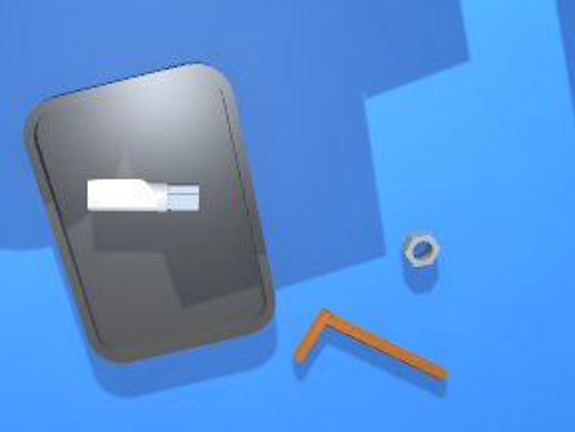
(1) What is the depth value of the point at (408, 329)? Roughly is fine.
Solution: roughly 0.38 metres
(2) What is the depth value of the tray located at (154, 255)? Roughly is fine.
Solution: roughly 0.34 metres
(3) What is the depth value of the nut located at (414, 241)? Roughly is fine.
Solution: roughly 0.36 metres
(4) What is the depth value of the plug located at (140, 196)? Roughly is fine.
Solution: roughly 0.32 metres
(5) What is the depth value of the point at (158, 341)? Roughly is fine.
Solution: roughly 0.35 metres
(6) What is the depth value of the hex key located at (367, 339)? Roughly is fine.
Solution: roughly 0.37 metres
